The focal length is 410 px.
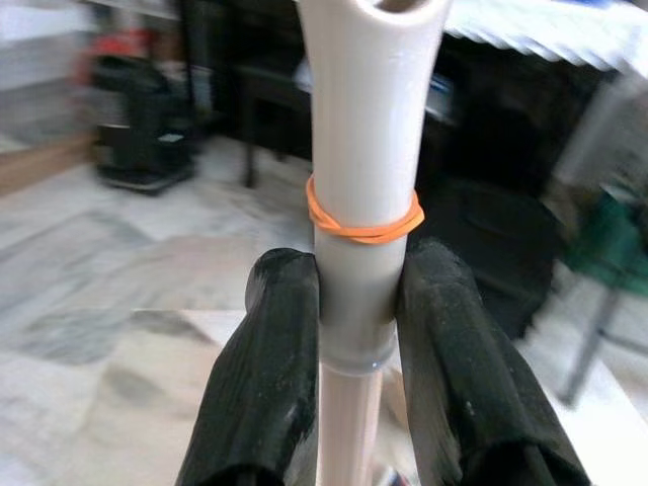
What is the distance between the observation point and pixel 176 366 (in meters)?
0.91

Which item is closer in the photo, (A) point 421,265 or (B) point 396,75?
(B) point 396,75

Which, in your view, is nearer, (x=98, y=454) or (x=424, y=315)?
(x=424, y=315)

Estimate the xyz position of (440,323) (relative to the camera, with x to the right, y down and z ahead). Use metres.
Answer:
(0.019, 0.014, 0.069)

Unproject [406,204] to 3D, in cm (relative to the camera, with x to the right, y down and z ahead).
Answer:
(1.5, -0.7, 8.1)

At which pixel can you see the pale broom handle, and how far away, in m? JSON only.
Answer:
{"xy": [361, 172], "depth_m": 0.073}

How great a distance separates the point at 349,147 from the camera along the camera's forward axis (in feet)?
0.23

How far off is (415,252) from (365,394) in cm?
4.7

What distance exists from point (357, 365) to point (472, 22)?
3.713ft

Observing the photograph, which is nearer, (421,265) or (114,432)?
(421,265)

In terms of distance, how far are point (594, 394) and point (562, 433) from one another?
115.2 centimetres

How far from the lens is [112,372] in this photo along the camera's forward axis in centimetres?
87.8

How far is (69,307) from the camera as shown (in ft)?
3.24

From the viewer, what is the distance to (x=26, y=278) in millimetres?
1037

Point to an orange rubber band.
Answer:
[369,235]

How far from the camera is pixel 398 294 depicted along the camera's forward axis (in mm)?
96

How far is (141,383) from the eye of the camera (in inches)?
34.18

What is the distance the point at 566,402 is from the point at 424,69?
43.71 inches

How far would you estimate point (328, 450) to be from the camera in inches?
5.20
